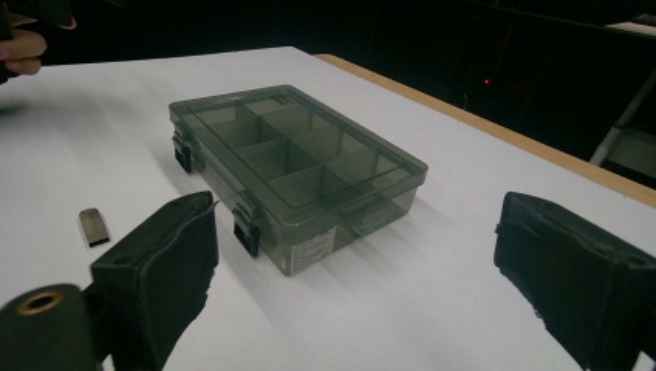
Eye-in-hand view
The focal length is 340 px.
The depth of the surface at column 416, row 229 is 10.7 in.
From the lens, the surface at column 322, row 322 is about 7.6 in away.
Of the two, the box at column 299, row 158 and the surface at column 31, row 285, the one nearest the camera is the surface at column 31, row 285.
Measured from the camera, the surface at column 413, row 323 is 7.9 in away.
